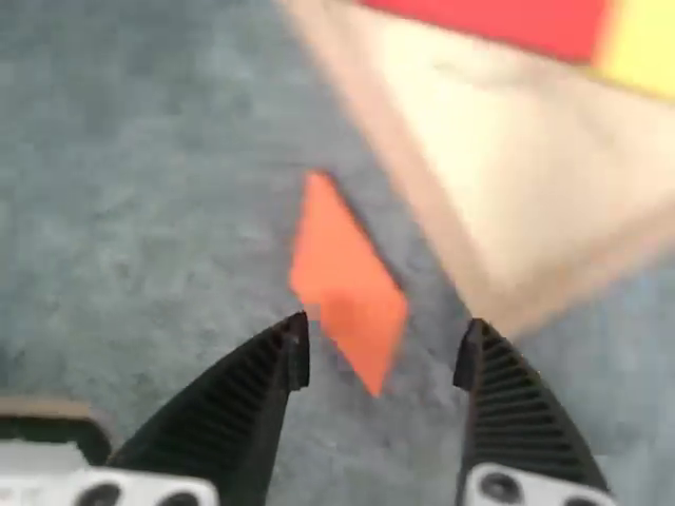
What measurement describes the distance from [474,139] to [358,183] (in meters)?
0.036

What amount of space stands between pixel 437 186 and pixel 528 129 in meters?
0.032

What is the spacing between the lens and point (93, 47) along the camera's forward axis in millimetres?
121

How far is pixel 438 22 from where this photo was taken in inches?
4.76

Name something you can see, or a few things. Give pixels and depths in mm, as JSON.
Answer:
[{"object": "wooden tray", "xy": [506, 211], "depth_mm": 148}]

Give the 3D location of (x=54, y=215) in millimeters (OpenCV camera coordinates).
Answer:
(-81, -10, 132)

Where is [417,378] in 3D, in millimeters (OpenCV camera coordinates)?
(24, 43, 164)

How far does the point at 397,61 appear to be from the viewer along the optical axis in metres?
0.129

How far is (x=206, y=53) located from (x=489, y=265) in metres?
0.104

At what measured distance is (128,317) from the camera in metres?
0.144

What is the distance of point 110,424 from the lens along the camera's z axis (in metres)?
0.154

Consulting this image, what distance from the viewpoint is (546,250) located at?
0.154 meters

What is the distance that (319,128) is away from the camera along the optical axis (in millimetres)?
134

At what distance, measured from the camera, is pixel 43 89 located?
4.83 inches

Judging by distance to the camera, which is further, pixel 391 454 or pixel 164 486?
pixel 391 454

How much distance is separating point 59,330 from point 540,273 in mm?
150

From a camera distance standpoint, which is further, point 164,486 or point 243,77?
point 243,77

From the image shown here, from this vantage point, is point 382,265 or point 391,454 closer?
point 382,265
